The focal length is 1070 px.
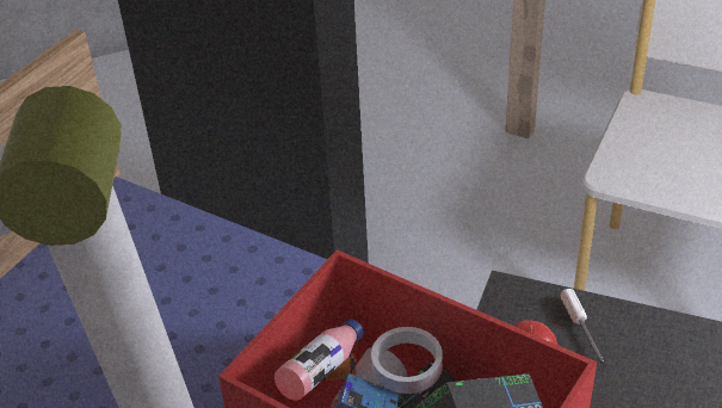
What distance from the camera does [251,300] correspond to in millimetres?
1636

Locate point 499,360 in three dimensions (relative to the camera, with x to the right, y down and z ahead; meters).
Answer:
(0.180, 0.204, 1.395)

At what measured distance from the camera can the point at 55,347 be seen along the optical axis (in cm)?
157.9

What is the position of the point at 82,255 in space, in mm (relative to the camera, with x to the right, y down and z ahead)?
(-261, 49, 992)

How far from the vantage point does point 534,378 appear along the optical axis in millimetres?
1377

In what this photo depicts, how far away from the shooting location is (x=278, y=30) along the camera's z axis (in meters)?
2.25

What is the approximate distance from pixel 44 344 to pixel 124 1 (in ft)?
3.62

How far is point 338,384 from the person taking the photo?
150.1 cm

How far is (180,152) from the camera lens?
2696 millimetres

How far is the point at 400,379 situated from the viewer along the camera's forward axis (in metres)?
1.35

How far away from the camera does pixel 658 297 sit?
9.209 feet

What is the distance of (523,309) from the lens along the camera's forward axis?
5.241 feet

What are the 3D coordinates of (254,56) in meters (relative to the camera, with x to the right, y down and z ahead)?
(-0.233, -0.324, 2.334)
